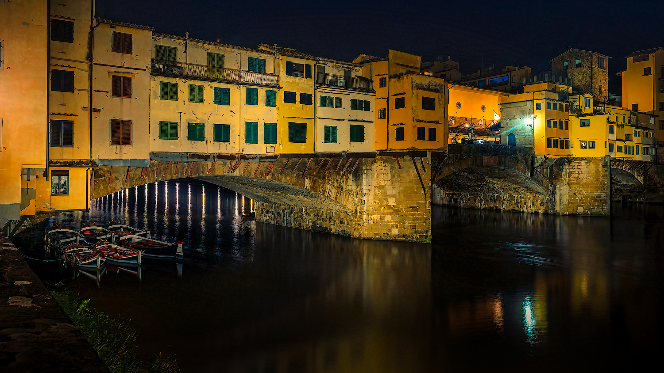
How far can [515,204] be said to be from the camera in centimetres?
5456

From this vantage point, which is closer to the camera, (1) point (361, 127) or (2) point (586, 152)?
(1) point (361, 127)

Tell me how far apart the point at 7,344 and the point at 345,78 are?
29500mm

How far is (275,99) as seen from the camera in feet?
93.0

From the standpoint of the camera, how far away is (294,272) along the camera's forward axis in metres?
26.1

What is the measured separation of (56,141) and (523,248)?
3232 centimetres

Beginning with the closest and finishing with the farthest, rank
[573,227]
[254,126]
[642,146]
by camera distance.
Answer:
[254,126] → [573,227] → [642,146]

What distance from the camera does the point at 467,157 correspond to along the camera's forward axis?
3831 centimetres

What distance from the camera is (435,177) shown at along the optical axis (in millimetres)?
35719

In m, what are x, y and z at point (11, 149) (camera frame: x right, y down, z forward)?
(-13.37, -1.54, 17.83)

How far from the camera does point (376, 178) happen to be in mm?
32531

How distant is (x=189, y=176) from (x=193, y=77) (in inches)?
228

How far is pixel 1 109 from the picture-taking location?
17625 mm

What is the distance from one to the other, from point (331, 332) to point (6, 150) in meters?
15.3

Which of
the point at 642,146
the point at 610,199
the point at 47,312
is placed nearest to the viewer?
the point at 47,312

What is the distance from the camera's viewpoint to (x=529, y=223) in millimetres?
45562

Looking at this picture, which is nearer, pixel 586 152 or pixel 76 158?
pixel 76 158

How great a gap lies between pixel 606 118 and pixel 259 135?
42004mm

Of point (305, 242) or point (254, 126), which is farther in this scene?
point (305, 242)

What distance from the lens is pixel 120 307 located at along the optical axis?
18500 mm

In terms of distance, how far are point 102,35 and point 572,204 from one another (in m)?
49.1

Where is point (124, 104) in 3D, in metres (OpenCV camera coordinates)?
(-10.97, -4.32, 22.62)

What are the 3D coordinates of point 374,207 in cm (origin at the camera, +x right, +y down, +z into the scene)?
(323, 157, 3262)
